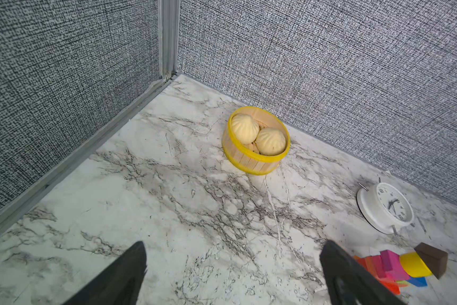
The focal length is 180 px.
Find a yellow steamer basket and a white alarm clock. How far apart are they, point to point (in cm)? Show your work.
Yellow steamer basket: pixel (254, 163), depth ≈ 40.1 cm
White alarm clock: pixel (385, 206), depth ≈ 43.3 cm
Difference across the image ≈ 33.7 cm
Depth difference = 43.3 - 40.1 = 3.2 cm
Straight-line distance = sqrt(difference across the image^2 + depth difference^2) = sqrt(33.7^2 + 3.2^2) = 33.9 cm
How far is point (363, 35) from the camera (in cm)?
43.6
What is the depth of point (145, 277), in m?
0.263
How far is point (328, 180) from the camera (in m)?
0.495
